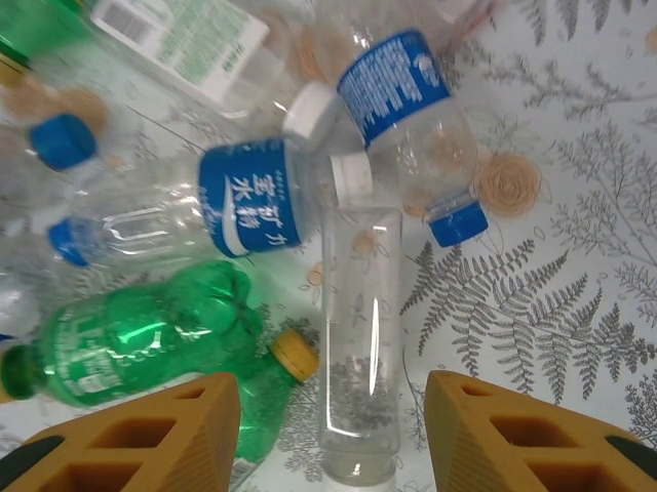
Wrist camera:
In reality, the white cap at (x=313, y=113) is 3 centimeters wide.
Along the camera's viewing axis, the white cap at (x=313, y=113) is 22 centimeters out.
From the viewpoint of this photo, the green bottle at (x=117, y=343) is 21 centimeters away.
